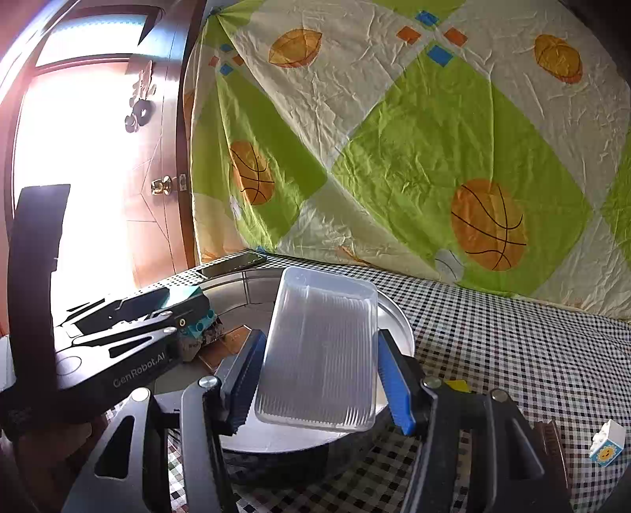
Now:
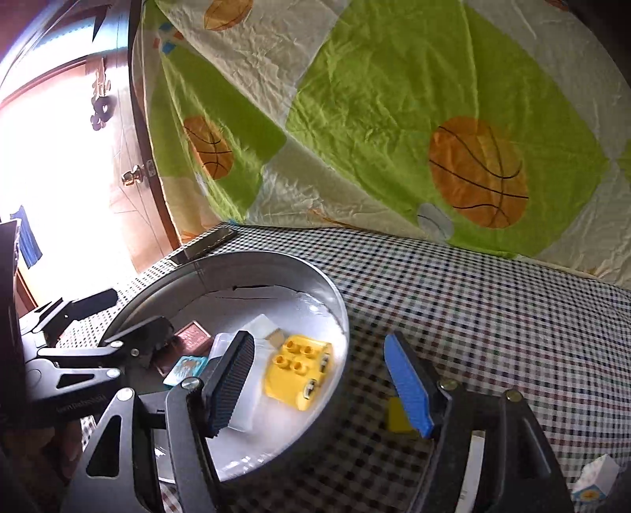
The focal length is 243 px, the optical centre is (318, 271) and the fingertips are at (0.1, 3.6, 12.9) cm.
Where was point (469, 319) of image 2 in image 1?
[482, 337]
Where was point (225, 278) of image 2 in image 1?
[268, 292]
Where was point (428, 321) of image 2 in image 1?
[450, 338]
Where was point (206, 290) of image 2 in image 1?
[248, 300]
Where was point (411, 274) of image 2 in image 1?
[431, 305]
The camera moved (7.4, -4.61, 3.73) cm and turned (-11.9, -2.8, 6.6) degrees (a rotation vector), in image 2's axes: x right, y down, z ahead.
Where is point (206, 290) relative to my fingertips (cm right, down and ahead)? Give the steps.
In image 1: (248, 300)
Lens distortion: too large to triangulate
Depth by eye ≈ 31.0 cm
Right of the camera ≈ -15.5 cm
Down from the camera ≈ 2.5 cm
From the fingertips = (right, down, depth) - fingertips = (-15.5, 2.5, 31.0) - (0.1, 3.6, 12.9) = (-15.6, -1.1, 18.1) cm
Between the fingers? no
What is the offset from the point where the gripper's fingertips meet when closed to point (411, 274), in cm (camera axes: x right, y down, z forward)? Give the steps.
In image 1: (431, 305)
Lens distortion: too large to triangulate
Depth by eye ≈ 31.4 cm
Right of the camera ≈ 12.8 cm
Down from the camera ≈ 0.4 cm
From the fingertips = (right, down, depth) - fingertips = (12.8, 0.4, 31.4) - (0.1, 3.6, 12.9) = (12.7, -3.2, 18.5) cm
Between the fingers? no
